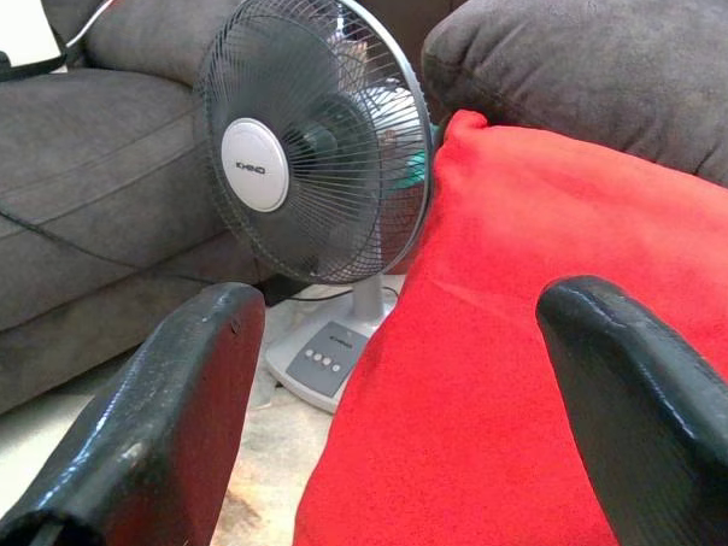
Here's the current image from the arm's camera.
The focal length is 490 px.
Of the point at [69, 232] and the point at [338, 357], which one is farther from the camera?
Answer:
point at [338, 357]
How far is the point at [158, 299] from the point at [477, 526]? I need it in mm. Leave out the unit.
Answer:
614
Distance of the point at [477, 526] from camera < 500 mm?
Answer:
Yes
